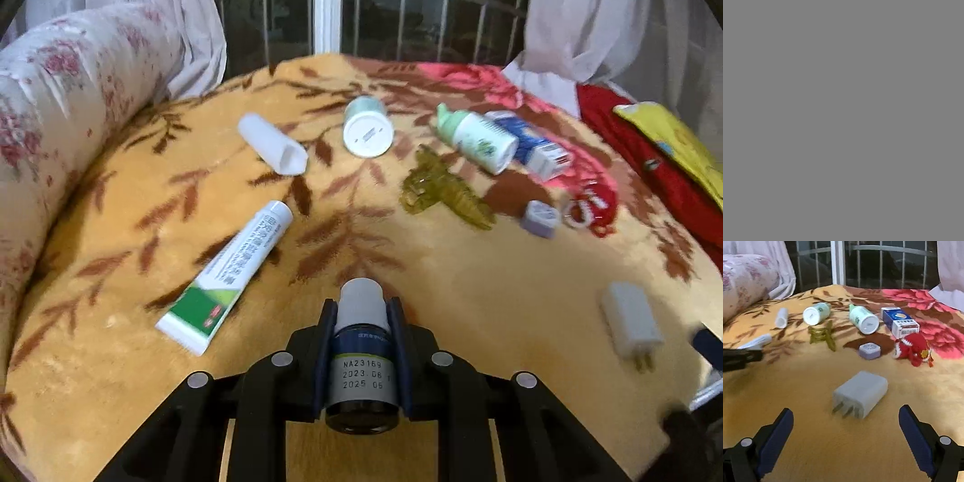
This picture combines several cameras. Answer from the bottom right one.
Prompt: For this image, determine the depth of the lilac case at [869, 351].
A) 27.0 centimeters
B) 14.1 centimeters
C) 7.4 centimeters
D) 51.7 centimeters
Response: A

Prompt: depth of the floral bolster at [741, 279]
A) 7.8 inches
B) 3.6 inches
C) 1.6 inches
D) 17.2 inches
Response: D

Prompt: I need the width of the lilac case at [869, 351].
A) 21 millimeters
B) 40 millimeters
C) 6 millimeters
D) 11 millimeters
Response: B

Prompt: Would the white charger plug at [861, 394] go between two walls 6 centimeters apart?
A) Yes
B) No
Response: A

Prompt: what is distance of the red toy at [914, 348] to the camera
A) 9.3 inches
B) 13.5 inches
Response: A

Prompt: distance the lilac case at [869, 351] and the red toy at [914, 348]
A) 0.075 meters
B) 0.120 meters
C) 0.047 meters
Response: A

